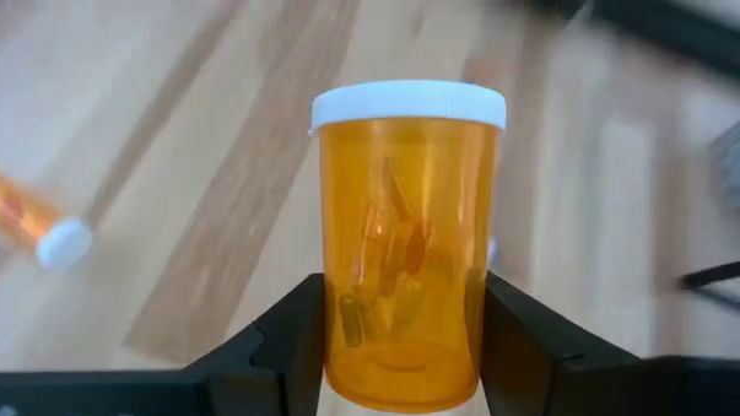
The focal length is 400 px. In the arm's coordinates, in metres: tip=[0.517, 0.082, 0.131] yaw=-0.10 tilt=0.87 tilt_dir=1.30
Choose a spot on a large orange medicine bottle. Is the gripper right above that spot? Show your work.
Large orange medicine bottle: at (408, 247)
Spot straight below the gripper: (393, 288)
Offset right in the picture ≈ -0.006 m, ignoring height (the point only appears right of the landing spot because of the viewpoint)
Offset up in the picture ≈ -0.002 m
Picture right, in the arm's axes = (cos(yaw), sin(yaw)) = (cos(-0.10), sin(-0.10)) = (0.995, -0.100)
Picture up, in the arm's axes = (-sin(yaw), cos(yaw)) = (0.100, 0.995)
Move = offset right · picture right + offset up · picture up = -0.006 · (0.995, -0.100) + (-0.002) · (0.100, 0.995) = (-0.006, -0.001) m
Goal = tip + move = (0.517, 0.082) + (-0.006, -0.001) = (0.511, 0.081) m
Length of the move = √((-0.006)² + (-0.001)²) = 0.006 m
Lined up (within 0.02 m)? 0.006 < 0.02, so yes
